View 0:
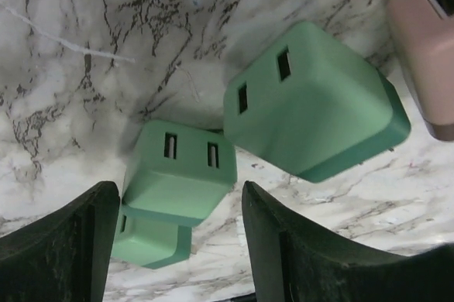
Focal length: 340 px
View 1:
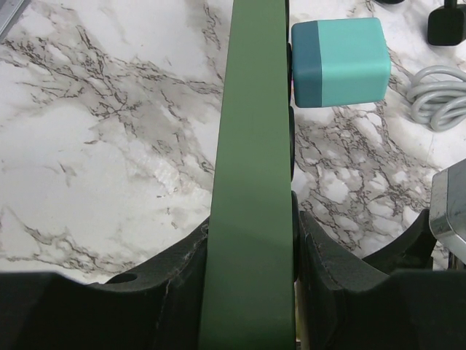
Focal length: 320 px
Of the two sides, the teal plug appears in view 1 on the right.
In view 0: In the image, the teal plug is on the left.
